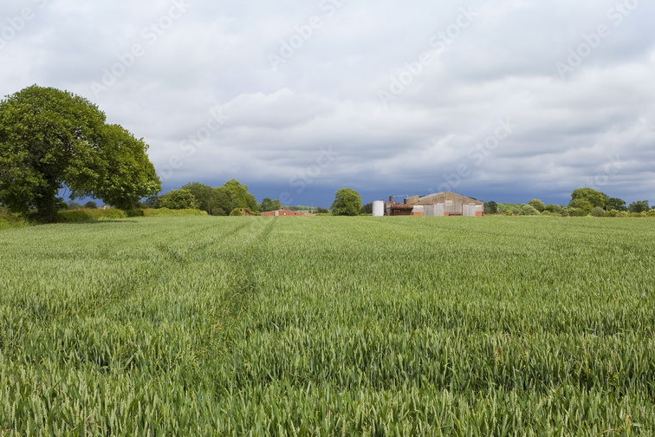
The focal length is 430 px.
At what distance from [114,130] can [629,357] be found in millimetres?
47058

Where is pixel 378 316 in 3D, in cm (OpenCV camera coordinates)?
(68, 127, 563)

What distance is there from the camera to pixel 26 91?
37.6 m

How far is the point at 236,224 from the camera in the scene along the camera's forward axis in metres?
44.0

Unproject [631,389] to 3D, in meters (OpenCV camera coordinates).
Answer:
(2.36, 1.33, 3.18)

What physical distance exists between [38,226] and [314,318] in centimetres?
3732

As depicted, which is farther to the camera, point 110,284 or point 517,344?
point 110,284

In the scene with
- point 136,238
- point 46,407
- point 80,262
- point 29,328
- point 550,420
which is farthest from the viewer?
point 136,238

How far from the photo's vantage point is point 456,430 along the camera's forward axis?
249 cm

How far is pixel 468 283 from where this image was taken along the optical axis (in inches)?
300

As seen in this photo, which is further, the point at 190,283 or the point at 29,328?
the point at 190,283

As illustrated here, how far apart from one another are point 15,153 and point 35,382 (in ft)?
125

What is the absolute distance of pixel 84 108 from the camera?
39.1m

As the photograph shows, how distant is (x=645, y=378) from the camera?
3.42 metres

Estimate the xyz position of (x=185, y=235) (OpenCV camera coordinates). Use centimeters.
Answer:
(-787, 91, 2507)

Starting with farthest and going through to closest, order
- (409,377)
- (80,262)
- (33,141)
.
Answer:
(33,141) > (80,262) > (409,377)

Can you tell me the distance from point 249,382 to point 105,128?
42560mm

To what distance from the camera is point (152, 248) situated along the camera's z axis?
16338mm

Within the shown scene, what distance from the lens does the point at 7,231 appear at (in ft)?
100

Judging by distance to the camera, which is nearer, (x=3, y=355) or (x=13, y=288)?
(x=3, y=355)

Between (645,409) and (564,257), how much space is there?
408 inches

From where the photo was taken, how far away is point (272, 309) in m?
6.12

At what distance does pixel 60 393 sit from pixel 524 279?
740 centimetres
